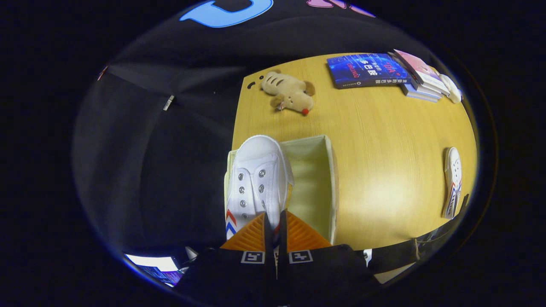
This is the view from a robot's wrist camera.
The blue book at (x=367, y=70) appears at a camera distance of 278 mm.
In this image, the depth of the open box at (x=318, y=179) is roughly 345 mm.
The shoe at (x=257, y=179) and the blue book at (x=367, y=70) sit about 478 mm from each other.
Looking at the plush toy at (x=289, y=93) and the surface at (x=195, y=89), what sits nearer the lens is the plush toy at (x=289, y=93).
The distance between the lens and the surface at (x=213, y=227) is 730 mm.
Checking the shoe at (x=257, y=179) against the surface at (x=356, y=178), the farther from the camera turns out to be the surface at (x=356, y=178).
